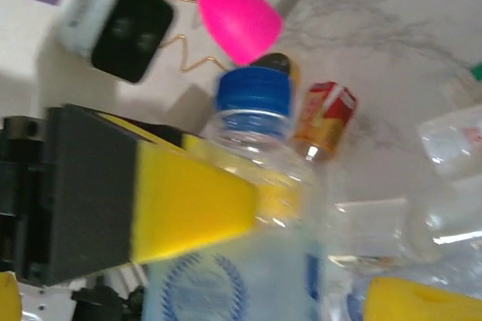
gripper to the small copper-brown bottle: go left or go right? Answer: right
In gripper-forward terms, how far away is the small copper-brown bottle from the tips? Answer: 396 millimetres
